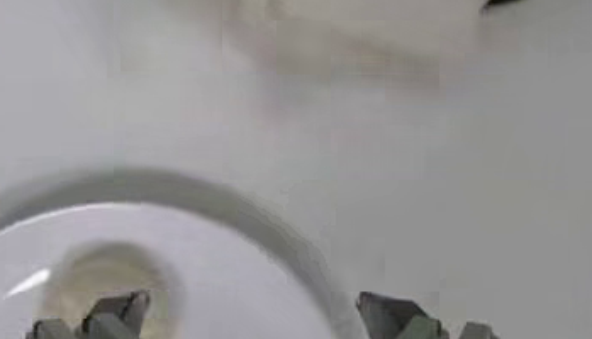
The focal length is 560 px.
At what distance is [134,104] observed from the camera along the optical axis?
1.186 ft

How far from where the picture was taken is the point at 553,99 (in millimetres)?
446

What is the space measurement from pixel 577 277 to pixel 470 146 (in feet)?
0.409

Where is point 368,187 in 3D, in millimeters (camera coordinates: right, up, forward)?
(49, -12, 400)

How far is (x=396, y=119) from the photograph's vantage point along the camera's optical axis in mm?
411

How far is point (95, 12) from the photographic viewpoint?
360 millimetres

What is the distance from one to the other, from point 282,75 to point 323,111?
0.037 metres

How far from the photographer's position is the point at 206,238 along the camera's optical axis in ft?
1.130

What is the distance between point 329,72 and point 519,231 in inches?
7.10

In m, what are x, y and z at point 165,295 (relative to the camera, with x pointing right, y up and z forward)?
(-0.083, -0.080, 0.349)

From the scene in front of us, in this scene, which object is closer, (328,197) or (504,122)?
(328,197)

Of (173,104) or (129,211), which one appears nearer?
(129,211)

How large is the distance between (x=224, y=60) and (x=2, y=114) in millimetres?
149

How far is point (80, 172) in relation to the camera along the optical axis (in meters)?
0.348

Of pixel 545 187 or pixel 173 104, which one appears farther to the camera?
pixel 545 187

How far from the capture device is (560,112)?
1.465 ft

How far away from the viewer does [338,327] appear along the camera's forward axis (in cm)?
37.6
